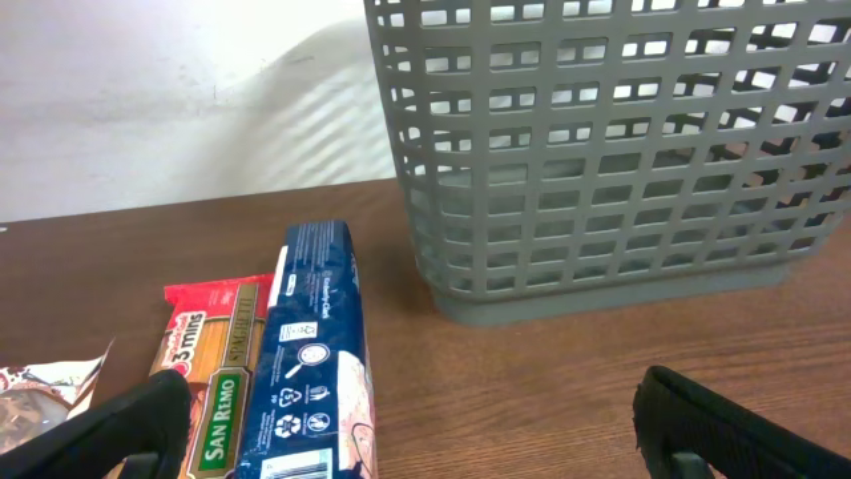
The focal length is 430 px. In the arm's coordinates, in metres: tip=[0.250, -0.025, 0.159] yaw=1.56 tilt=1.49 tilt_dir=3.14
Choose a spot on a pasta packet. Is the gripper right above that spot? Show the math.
Pasta packet: pixel (45, 390)
Going straight down, the gripper lands: below the image
Gap right in the image ≈ -0.269 m
Gap up in the image ≈ 0.132 m
Image right, in the arm's axes = (cos(yaw), sin(yaw)) = (cos(1.56), sin(1.56)) = (0.011, 1.000)
Image up, in the arm's axes = (-sin(yaw), cos(yaw)) = (-1.000, 0.011)
Move = gap right * image right + gap up * image up = -0.269 * (0.011, 1.000) + 0.132 * (-1.000, 0.011) = (-0.135, -0.268) m
Target = tip + move = (0.250, -0.025) + (-0.135, -0.268) = (0.115, -0.293) m
Distance to move = sqrt((-0.135)^2 + (-0.268)^2) = 0.300 m
Lined up (within 0.02 m)? 0.300 >= 0.02, so no
